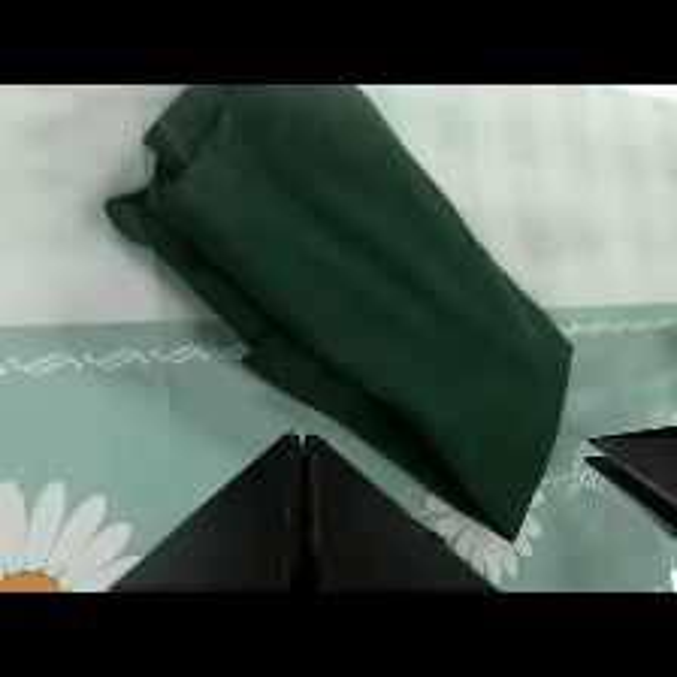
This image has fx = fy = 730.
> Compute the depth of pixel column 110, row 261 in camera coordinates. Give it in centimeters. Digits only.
36.7
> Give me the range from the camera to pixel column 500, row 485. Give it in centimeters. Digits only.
46.7
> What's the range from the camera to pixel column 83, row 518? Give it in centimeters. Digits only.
34.7
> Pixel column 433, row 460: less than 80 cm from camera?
yes
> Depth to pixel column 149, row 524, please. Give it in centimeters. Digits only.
36.5
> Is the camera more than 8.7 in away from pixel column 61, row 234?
yes
